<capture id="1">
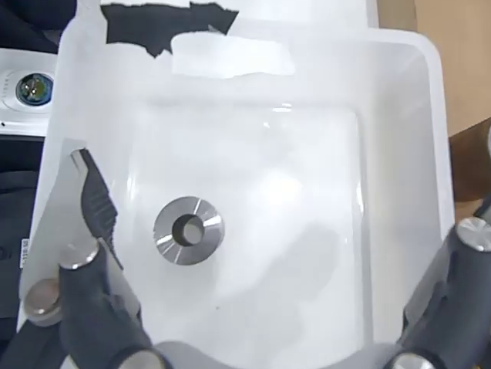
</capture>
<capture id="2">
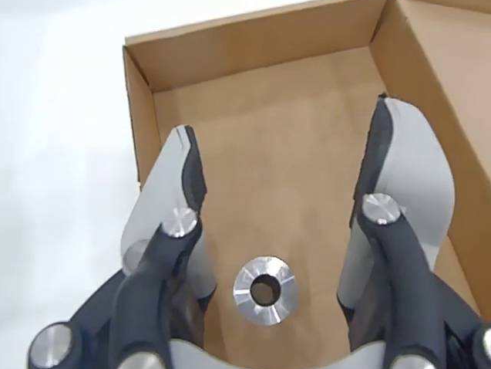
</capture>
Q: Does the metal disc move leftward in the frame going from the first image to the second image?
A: No
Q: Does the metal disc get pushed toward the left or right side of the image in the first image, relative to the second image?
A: Left
